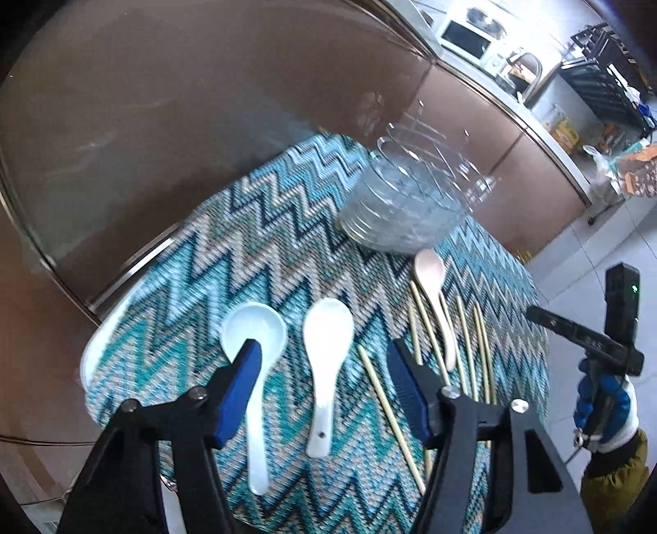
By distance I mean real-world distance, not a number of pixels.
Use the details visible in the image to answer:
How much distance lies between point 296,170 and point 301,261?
15.3 centimetres

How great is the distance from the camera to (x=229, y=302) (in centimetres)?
20.4

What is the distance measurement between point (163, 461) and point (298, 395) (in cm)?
12.4

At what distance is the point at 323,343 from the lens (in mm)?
206

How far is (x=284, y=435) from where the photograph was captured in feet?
0.537

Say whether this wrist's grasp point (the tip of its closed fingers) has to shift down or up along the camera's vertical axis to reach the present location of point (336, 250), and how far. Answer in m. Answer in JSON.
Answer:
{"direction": "up", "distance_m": 0.064}

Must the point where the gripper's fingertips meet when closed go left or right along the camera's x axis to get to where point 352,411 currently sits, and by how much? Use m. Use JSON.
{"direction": "right", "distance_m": 0.023}

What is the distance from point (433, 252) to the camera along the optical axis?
302 millimetres

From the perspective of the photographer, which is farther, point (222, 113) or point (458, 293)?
point (458, 293)

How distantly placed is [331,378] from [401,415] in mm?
80

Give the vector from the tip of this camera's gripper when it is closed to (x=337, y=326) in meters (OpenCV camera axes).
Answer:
(0.011, 0.008, 0.083)

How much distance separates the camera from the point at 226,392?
2.94 inches

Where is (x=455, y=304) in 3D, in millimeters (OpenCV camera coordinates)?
(176, 37, 306)

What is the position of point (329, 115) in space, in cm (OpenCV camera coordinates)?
(0.9, -30.1, 40.2)

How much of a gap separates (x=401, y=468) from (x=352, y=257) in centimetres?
22.8

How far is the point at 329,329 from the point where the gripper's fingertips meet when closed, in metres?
0.082

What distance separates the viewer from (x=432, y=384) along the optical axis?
79 mm

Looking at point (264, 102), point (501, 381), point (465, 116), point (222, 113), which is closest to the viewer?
point (222, 113)

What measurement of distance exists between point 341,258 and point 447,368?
0.565 ft

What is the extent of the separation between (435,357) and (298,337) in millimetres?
153

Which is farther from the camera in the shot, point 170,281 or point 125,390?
point 170,281

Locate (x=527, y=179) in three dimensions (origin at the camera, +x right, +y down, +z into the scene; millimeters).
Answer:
(852, -409, 743)

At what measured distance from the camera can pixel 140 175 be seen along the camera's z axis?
0.166 m

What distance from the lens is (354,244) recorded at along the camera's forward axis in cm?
29.6

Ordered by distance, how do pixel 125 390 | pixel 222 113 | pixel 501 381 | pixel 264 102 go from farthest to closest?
1. pixel 501 381
2. pixel 264 102
3. pixel 222 113
4. pixel 125 390

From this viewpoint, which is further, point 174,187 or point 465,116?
point 465,116

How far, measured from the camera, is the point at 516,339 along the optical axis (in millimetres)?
317
